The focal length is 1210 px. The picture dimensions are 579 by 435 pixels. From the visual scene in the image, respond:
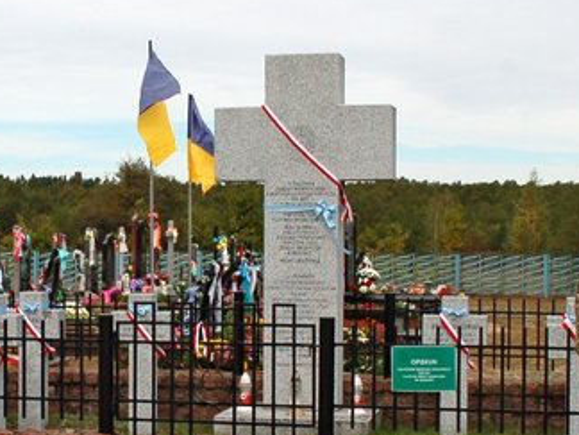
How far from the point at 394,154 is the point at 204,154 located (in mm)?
6615

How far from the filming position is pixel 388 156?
9.97 metres

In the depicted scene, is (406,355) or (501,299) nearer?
(406,355)

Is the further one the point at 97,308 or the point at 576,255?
the point at 576,255

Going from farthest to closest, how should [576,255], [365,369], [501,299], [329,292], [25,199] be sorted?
[25,199], [576,255], [501,299], [365,369], [329,292]

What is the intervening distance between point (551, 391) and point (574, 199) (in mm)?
38148

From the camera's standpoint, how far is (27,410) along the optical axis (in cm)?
931

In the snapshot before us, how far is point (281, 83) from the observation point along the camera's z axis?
33.2ft

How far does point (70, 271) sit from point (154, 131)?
23.1 meters

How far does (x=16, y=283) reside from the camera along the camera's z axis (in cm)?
1828

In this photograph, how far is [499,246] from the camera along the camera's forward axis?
6086cm

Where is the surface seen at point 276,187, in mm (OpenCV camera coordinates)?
(-113, -250, 10065)

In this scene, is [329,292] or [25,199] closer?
[329,292]

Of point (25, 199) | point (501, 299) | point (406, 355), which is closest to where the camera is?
point (406, 355)

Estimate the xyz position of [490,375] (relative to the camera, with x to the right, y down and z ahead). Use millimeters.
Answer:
(2050, 1608, 12370)

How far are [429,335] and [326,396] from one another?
3.21 m

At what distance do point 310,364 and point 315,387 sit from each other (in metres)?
1.53

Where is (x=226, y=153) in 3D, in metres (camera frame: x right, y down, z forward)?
(-0.53, -0.53, 10.08)

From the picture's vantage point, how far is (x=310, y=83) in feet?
33.0

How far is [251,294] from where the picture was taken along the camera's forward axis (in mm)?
15783

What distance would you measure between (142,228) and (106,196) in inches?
893

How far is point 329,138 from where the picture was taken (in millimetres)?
9982

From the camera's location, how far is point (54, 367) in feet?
38.2
